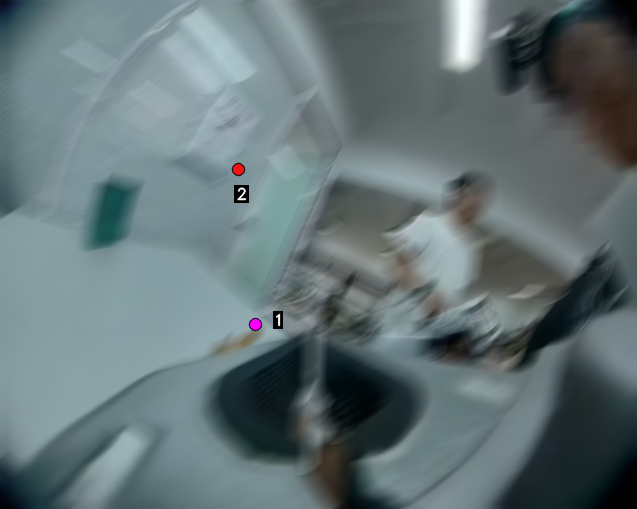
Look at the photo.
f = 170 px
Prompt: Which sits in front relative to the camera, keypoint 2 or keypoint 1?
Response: Keypoint 1

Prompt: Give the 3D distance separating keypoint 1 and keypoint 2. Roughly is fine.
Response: 1.0 meters

